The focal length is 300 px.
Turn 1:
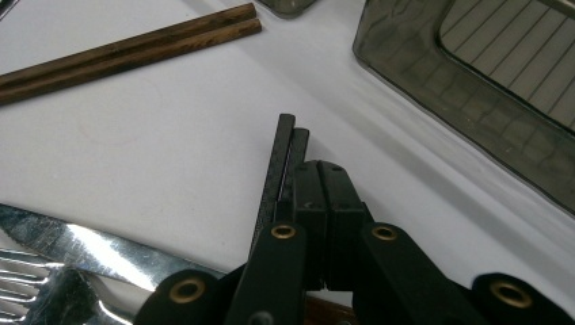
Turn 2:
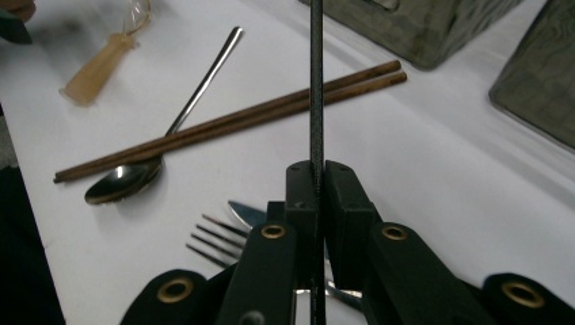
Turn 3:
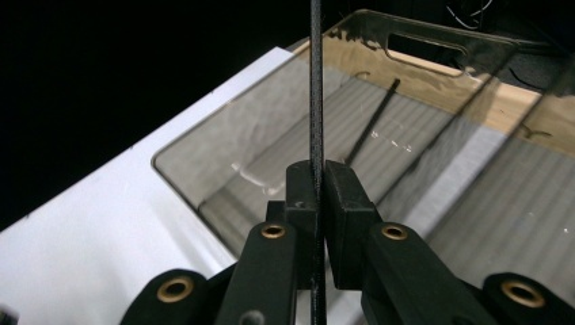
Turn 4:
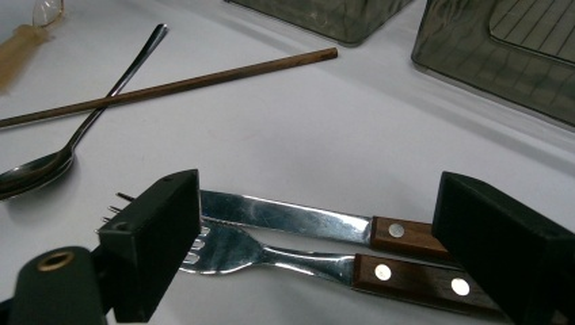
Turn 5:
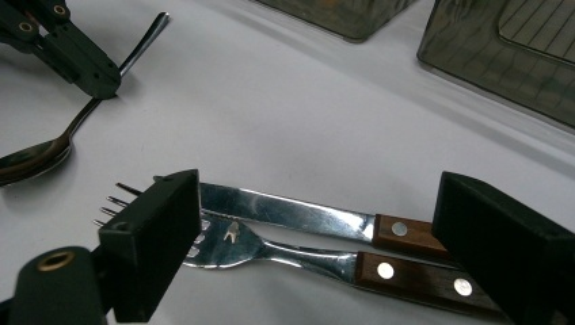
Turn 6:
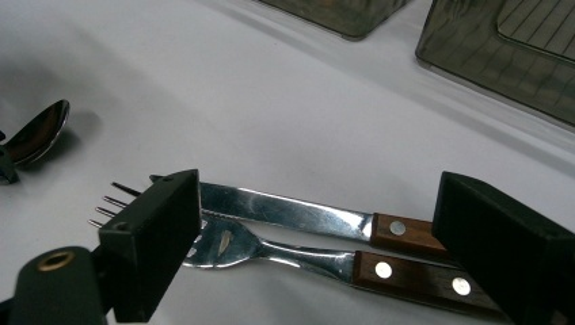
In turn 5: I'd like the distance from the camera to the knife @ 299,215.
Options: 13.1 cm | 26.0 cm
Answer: 13.1 cm
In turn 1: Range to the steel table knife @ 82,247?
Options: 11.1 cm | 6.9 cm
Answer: 11.1 cm
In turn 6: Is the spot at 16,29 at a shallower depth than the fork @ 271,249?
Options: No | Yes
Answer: No
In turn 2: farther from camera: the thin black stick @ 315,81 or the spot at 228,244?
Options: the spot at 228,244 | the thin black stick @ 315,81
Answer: the spot at 228,244
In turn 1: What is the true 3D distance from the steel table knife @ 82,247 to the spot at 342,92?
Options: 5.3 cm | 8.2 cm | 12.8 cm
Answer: 12.8 cm
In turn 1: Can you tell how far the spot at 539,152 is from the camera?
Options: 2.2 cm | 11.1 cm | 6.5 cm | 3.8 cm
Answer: 11.1 cm
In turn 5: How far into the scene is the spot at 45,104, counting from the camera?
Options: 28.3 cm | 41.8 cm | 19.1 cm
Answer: 19.1 cm
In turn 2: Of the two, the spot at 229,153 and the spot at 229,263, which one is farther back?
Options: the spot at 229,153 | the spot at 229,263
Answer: the spot at 229,153
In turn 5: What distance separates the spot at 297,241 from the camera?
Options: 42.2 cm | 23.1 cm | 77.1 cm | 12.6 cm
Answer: 12.6 cm
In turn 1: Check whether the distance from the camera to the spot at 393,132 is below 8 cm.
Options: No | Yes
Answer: No
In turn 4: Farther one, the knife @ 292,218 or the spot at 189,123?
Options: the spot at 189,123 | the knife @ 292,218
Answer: the spot at 189,123
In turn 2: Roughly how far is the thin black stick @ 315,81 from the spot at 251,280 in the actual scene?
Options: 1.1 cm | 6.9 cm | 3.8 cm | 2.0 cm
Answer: 6.9 cm
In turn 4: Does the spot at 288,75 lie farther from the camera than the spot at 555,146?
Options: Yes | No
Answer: Yes
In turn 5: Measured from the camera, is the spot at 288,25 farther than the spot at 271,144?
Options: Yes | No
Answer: Yes
